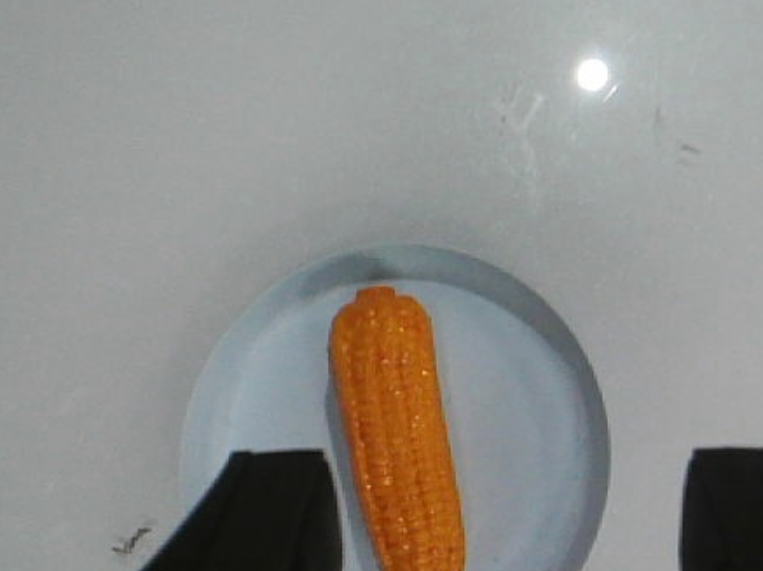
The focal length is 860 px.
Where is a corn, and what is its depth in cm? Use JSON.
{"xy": [383, 351], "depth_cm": 34.7}
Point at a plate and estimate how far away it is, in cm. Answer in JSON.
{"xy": [522, 400], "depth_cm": 38.5}
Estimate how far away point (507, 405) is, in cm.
38.4
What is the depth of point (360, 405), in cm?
34.6
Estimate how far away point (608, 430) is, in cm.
36.4
